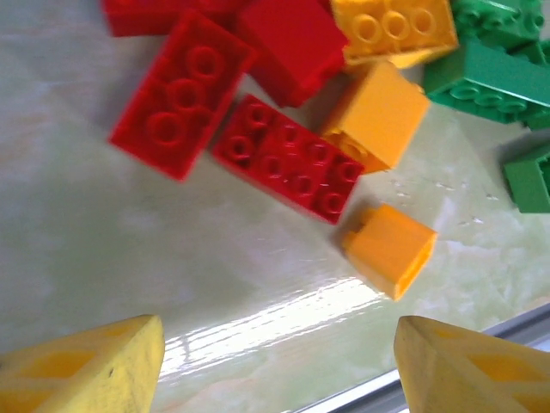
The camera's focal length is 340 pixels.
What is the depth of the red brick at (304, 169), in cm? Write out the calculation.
Real span ≈ 6.4 cm
Opposite edges: (226, 124), (349, 196)
Span in pixels = √((349 - 226)² + (196 - 124)²) = 143 px
Depth = focal length · real span / span in pixels = 340 · 6.4 / 143 = 15.2 cm
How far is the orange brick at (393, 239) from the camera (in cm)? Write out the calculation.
Real span ≈ 3.6 cm
Opposite edges: (367, 276), (409, 217)
Span in pixels = √((409 - 367)² + (276 - 217)²) = 72 px
Depth = focal length · real span / span in pixels = 340 · 3.6 / 72 = 17.0 cm
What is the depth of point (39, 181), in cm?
14.0
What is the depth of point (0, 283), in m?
0.14
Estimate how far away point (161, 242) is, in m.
0.15
